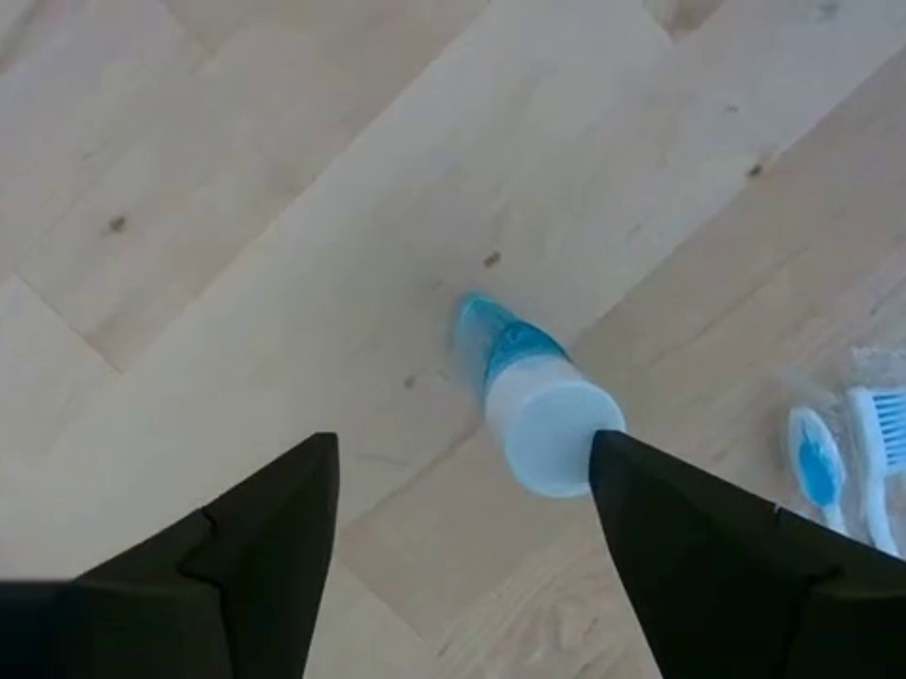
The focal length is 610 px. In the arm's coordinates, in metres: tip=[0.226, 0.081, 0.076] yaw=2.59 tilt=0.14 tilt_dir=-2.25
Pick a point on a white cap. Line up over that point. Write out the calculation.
White cap: pixel (536, 400)
Going straight down, the gripper lands at: (431, 344)
Gap right in the picture ≈ 0.016 m
Gap up in the picture ≈ 0.005 m (measured parallel to the ground, though from here the point appears below the landing spot)
Picture right, in the arm's axes = (cos(yaw), sin(yaw)) = (cos(2.59), sin(2.59)) = (-0.852, 0.524)
Picture up, in the arm's axes = (-sin(yaw), cos(yaw)) = (-0.524, -0.852)
Move = gap right × picture right + gap up × picture up = 0.016 × (-0.852, 0.524) + 0.005 × (-0.524, -0.852) = (-0.016, 0.004) m
Target = tip + move = (0.226, 0.081) + (-0.016, 0.004) = (0.210, 0.085) m
Length of the move = √((-0.016)² + 0.004²) = 0.016 m
Lined up before moving (within 0.02 m)? 0.016 < 0.02, so yes
